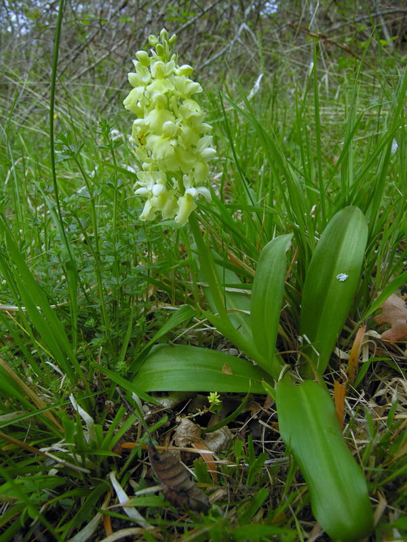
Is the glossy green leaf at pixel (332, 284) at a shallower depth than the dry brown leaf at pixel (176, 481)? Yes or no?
no
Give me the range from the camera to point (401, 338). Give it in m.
~0.275 m
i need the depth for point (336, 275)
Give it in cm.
~26.4 cm
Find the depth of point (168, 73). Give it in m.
~0.228 m
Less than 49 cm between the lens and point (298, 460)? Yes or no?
yes
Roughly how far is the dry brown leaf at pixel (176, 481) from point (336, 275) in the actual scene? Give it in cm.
~12.8 cm
